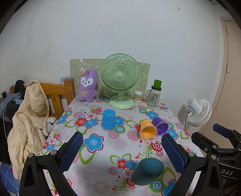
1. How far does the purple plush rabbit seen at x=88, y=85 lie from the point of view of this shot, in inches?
23.4 in
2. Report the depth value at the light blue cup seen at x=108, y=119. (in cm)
38.6 cm
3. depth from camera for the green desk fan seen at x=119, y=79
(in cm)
47.1 cm
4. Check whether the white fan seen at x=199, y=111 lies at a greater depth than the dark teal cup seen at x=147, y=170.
Yes
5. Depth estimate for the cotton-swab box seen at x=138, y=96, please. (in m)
0.673 m
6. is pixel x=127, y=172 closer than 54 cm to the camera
Yes
